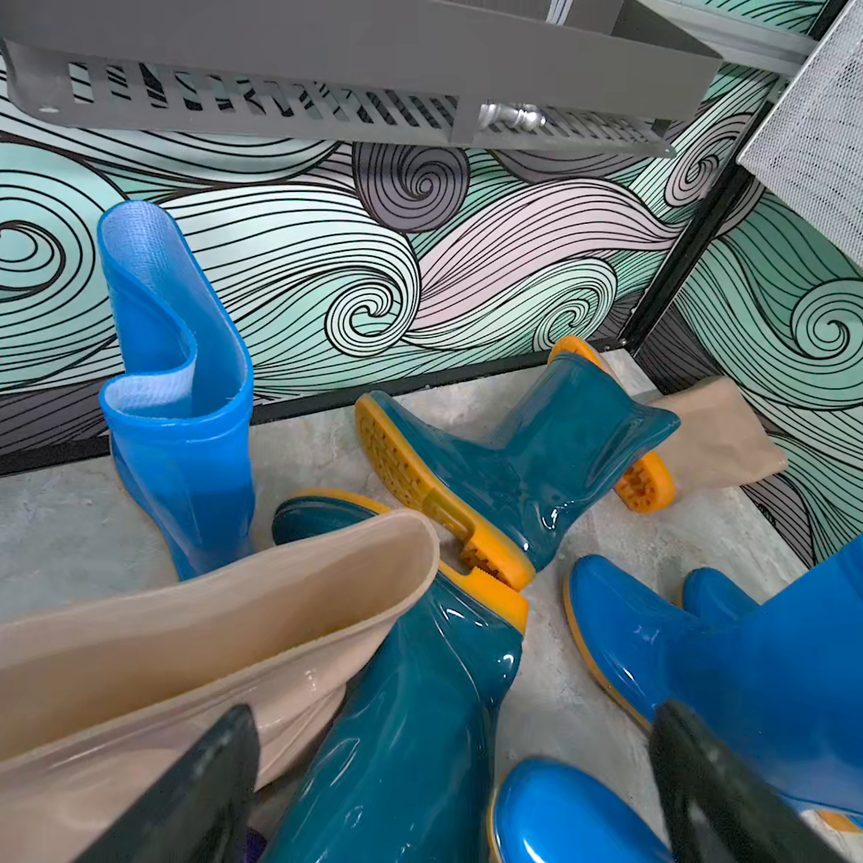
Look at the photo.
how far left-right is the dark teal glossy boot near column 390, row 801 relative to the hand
Left: 4.2 cm.

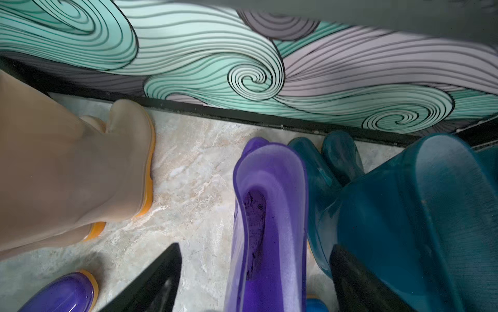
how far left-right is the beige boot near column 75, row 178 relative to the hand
Left: 21.4 cm.

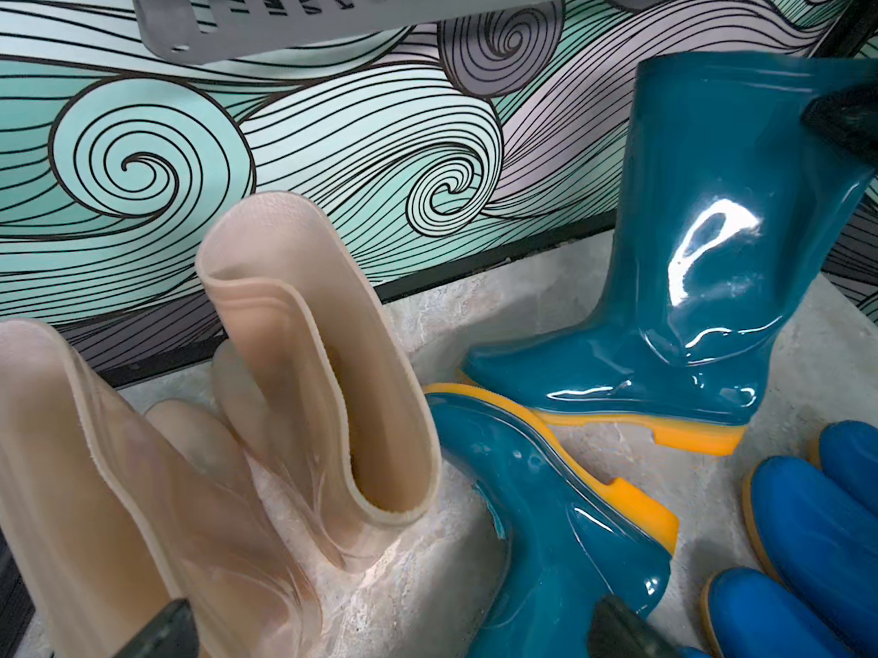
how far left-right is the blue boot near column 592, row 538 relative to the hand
Right: 15.2 cm.

